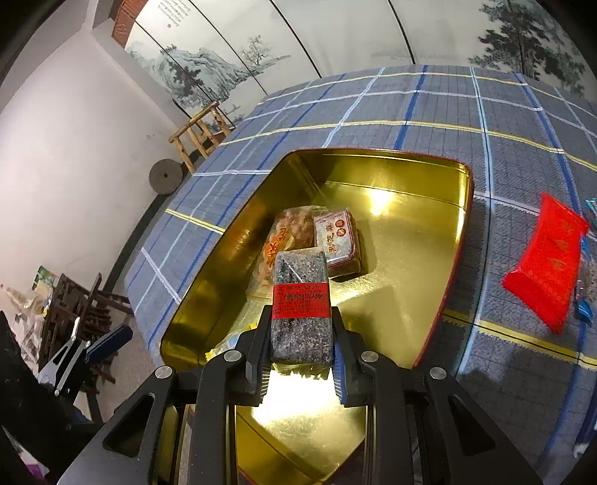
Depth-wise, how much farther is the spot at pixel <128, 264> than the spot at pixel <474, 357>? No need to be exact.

226 centimetres

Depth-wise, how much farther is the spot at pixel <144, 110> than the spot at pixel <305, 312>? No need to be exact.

189 centimetres

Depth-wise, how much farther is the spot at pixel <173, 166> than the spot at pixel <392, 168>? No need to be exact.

236 centimetres

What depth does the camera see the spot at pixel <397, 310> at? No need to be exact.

14 centimetres

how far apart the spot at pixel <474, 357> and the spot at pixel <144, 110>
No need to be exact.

337 centimetres

